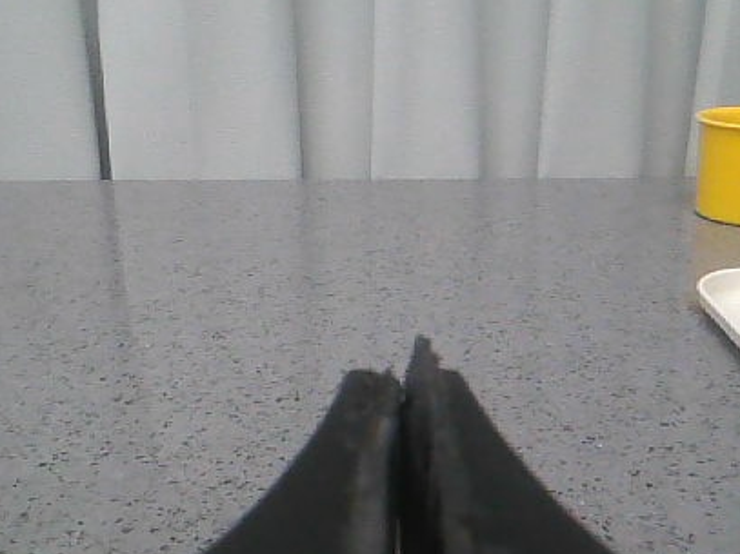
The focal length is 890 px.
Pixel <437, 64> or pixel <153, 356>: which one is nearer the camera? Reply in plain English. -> In this photo, of pixel <437, 64> and pixel <153, 356>, the one closer to the camera is pixel <153, 356>.
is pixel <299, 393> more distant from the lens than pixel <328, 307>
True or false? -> False
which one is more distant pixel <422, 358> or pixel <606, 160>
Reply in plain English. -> Out of pixel <422, 358> and pixel <606, 160>, the one further from the camera is pixel <606, 160>.
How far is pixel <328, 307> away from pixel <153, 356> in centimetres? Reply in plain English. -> As the crow flies, pixel <328, 307> to pixel <153, 356> is 9.5 centimetres.
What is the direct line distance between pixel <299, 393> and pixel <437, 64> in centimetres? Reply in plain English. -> Between pixel <299, 393> and pixel <437, 64>, the distance is 39.2 centimetres.
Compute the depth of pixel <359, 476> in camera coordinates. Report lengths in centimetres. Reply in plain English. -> The range from the camera to pixel <359, 476> is 9.0 centimetres.
